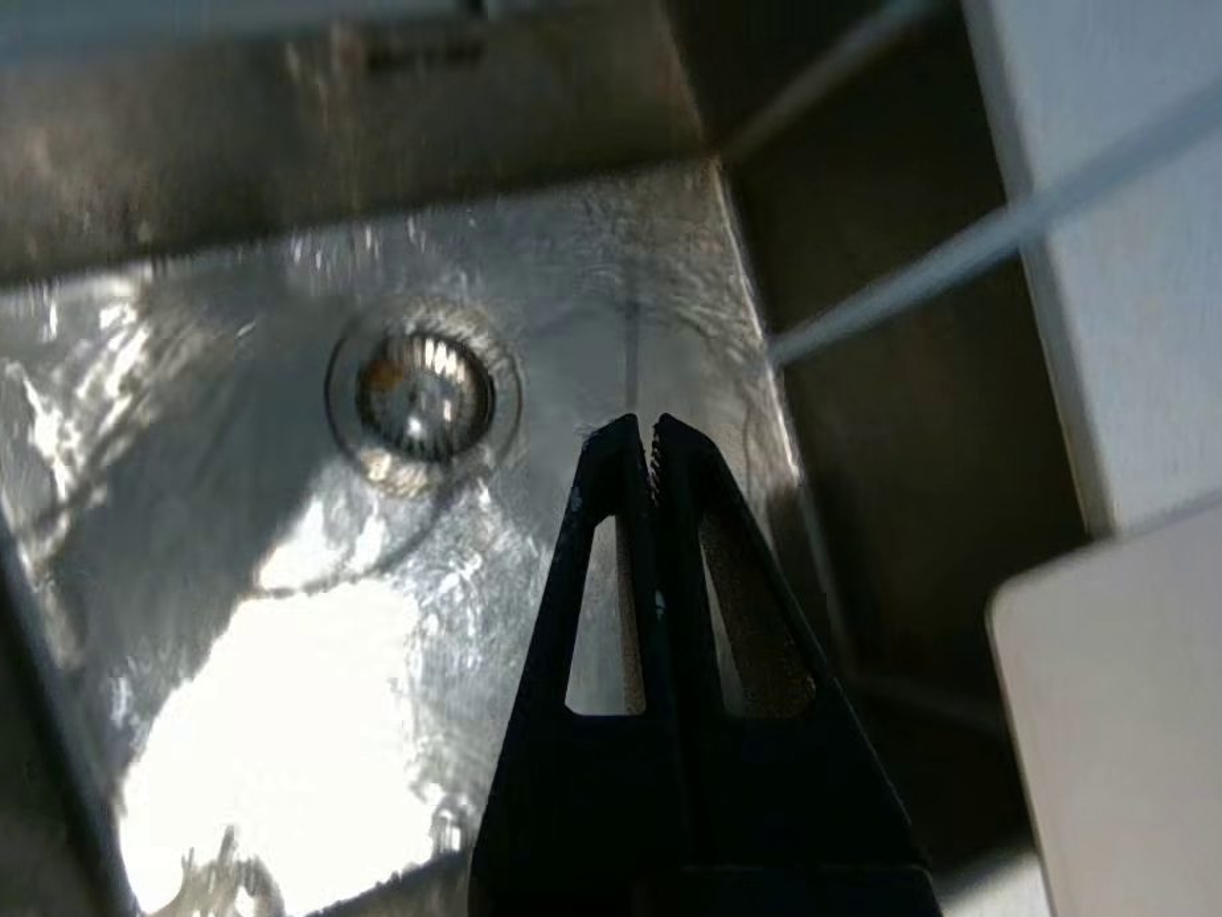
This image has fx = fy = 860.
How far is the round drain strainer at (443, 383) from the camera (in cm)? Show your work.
Real span ≈ 11.6 cm
Edges: (332, 421), (512, 361)
Apparent span = √((512 − 332)² + (421 − 361)²) = 190 px
Distance from the camera = focal length × real span ÷ apparent span = 860 × 11.6 ÷ 190 = 52.5 cm
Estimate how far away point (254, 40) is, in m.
0.299
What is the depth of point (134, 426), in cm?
46.1
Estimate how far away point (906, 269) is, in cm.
46.2
